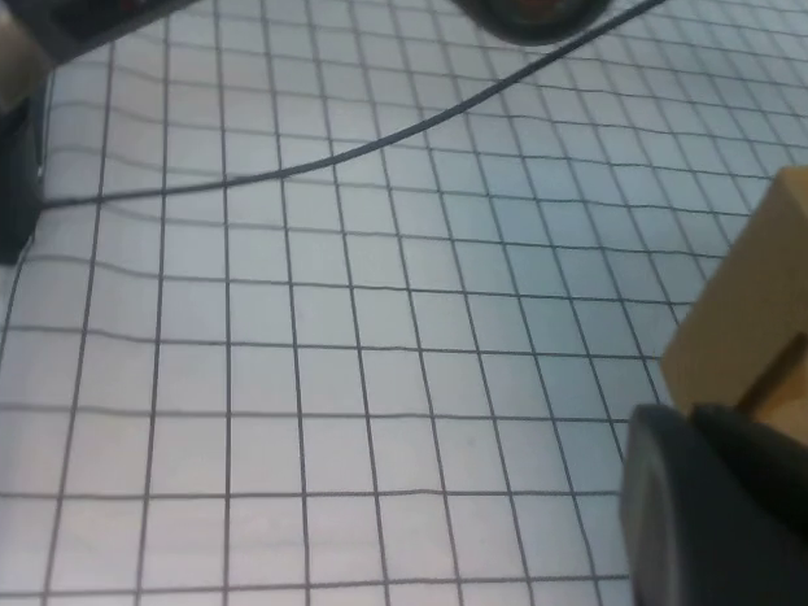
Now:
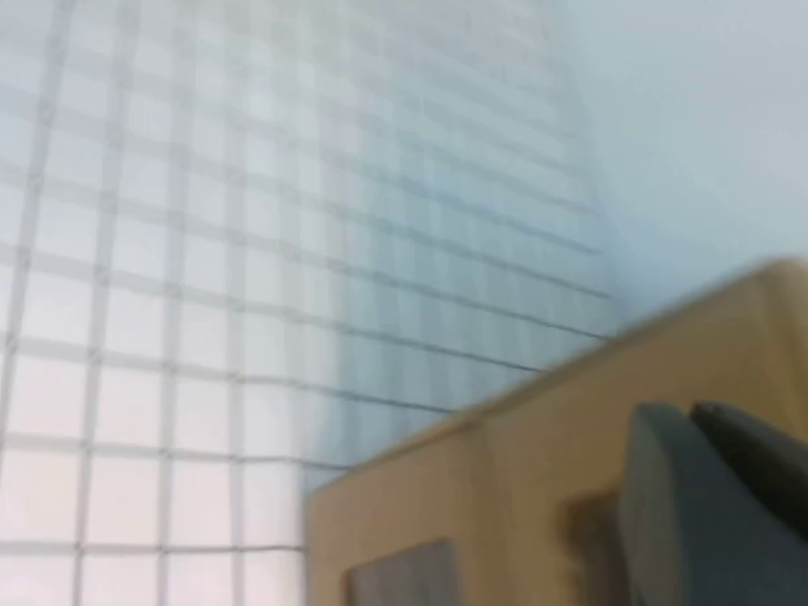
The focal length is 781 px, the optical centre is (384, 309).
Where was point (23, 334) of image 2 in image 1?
[535, 344]
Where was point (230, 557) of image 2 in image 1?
hidden
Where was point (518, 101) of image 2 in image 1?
out of view
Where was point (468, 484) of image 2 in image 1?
out of view
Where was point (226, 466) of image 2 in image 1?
hidden
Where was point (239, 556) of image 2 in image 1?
hidden
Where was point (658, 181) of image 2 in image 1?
out of view
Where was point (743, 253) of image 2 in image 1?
out of view
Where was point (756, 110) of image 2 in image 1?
out of view
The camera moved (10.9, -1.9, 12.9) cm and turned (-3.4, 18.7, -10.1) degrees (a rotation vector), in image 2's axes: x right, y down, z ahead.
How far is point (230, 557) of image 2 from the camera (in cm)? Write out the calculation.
In image 1: hidden, so can't triangulate
Depth by eye ≈ 41.7 cm
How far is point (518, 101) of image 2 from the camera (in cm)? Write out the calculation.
In image 1: out of view, so can't triangulate
Depth by eye ≈ 83.8 cm
